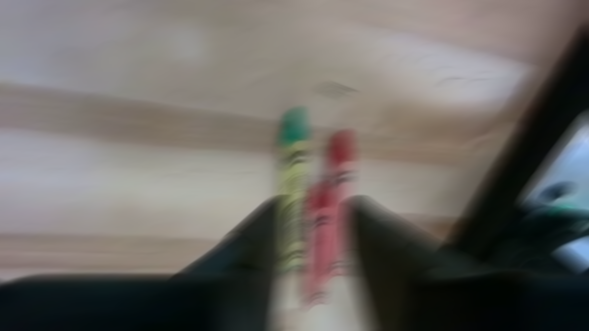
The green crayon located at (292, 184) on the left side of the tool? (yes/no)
yes
